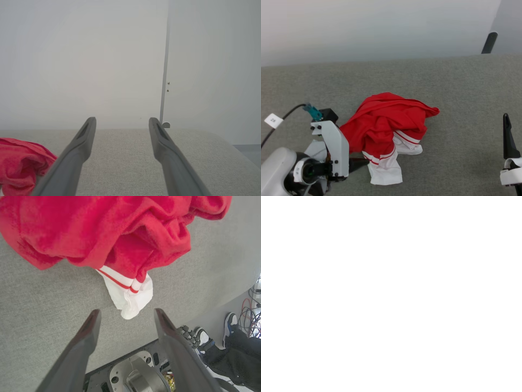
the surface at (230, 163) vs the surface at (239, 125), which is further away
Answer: surface at (239, 125)
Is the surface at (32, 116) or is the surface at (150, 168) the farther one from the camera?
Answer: surface at (32, 116)
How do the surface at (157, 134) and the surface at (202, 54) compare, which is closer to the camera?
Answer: surface at (157, 134)
